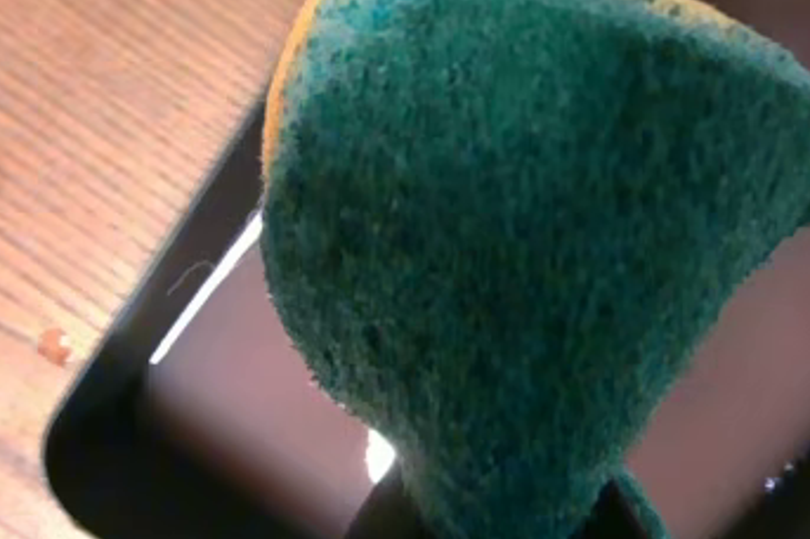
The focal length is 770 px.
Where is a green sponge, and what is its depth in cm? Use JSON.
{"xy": [539, 232], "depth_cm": 6.5}
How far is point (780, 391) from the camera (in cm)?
22.5
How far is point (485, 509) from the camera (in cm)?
6.6
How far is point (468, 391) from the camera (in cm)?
6.6
